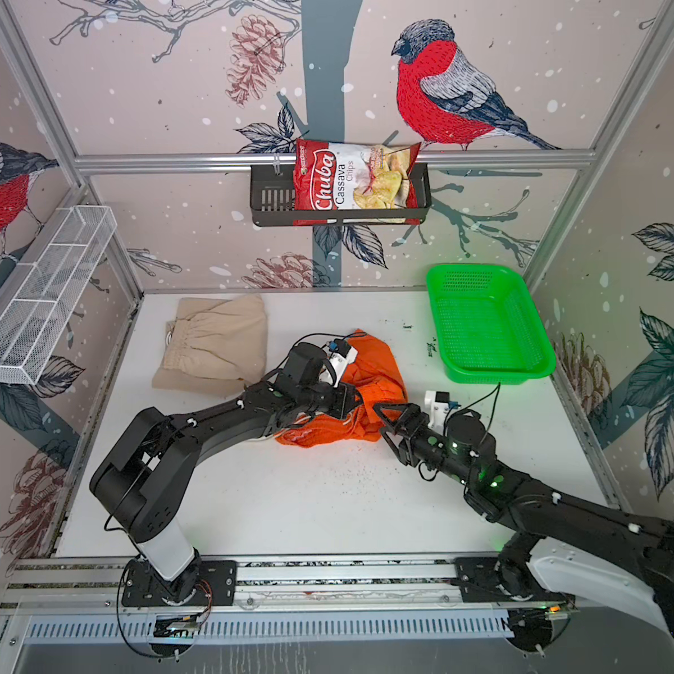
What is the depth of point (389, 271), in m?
1.24
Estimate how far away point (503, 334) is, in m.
1.13
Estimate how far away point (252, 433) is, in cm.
60.9
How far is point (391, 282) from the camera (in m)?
1.25
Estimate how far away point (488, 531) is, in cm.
80.7
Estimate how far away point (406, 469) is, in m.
0.89
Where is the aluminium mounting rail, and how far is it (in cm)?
(262, 582), 76.2 cm
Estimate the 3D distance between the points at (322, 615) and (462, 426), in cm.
42.1
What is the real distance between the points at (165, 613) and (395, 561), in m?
0.42
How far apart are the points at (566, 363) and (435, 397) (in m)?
0.53
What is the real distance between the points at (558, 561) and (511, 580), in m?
0.10
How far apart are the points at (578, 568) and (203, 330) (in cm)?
91.9
